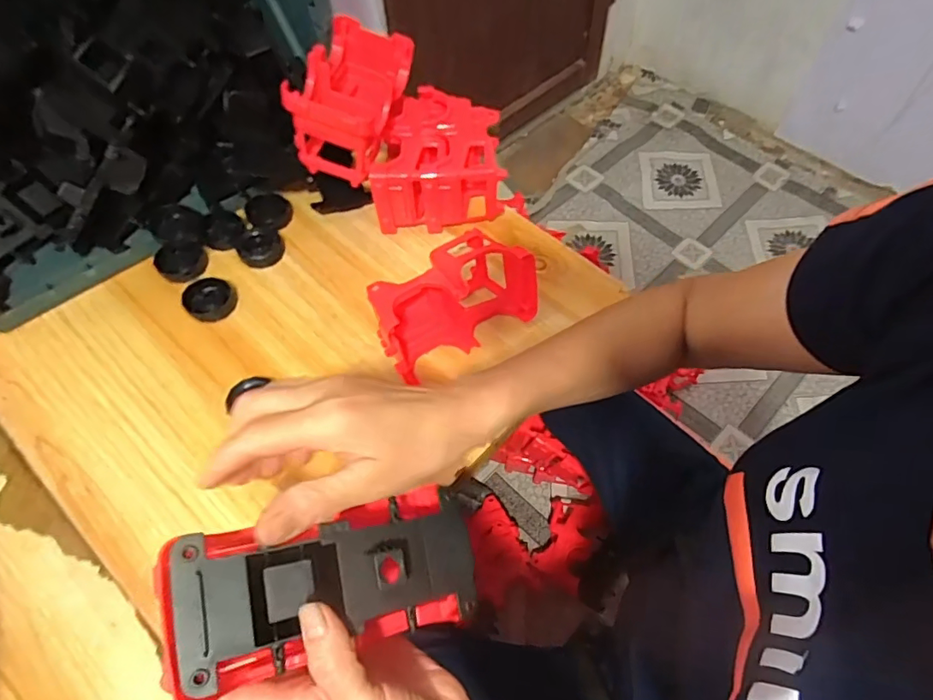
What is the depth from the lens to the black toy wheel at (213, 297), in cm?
51.7
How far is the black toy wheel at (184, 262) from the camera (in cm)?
53.8
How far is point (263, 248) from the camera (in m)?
0.547
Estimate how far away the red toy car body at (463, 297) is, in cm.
48.9
